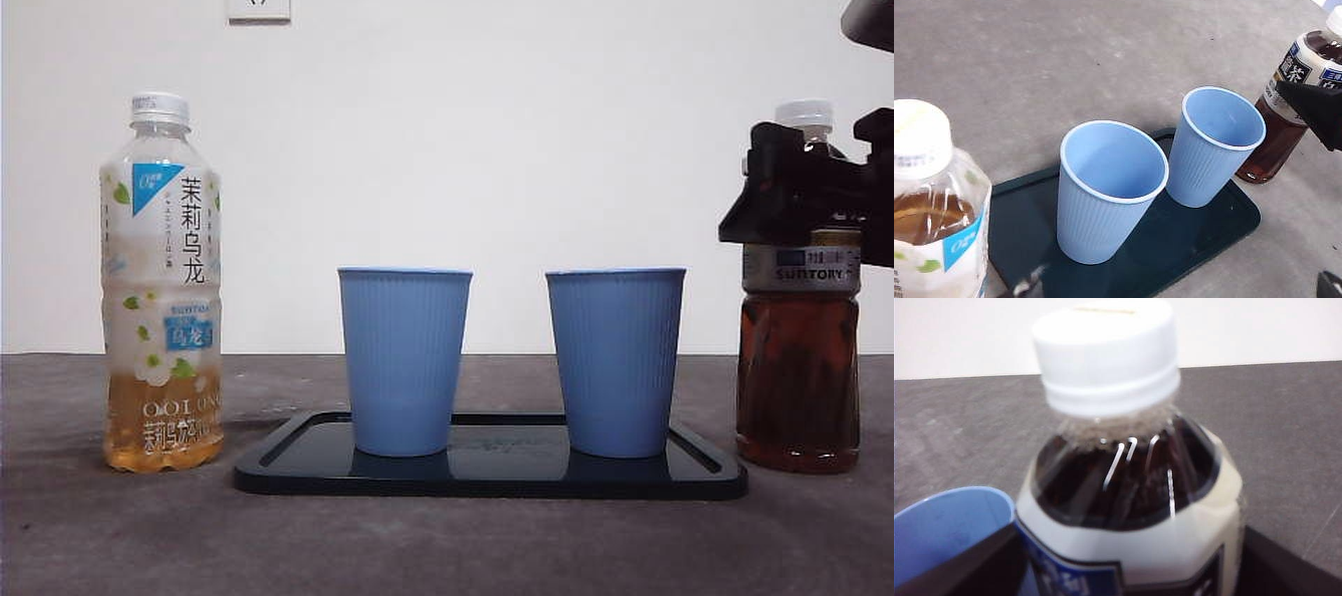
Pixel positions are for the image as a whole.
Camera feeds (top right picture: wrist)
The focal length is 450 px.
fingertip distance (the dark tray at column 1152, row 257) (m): 0.311
